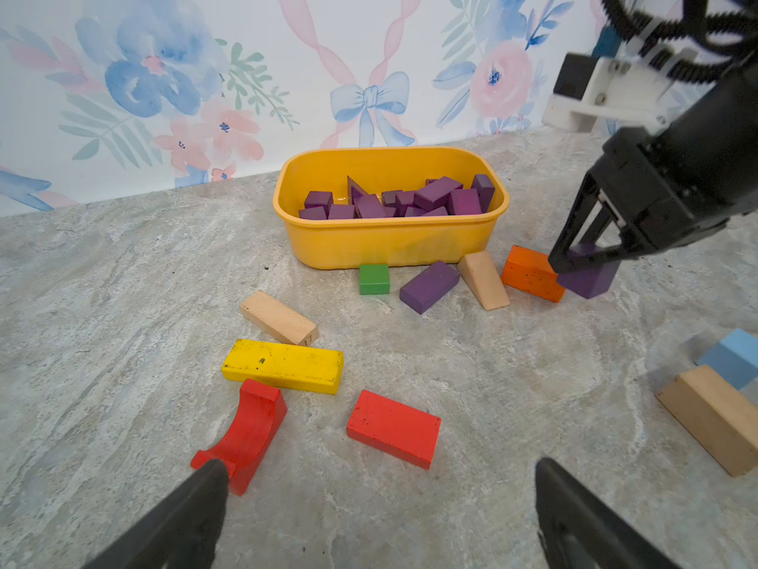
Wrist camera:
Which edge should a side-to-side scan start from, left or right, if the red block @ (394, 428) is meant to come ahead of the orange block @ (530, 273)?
Left.
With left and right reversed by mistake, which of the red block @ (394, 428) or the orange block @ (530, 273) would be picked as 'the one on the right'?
The red block.
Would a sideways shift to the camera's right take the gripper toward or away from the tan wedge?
Toward.
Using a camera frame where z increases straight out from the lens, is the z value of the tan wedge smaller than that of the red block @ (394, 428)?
No.
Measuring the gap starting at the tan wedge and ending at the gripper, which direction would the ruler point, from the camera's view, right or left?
Left.
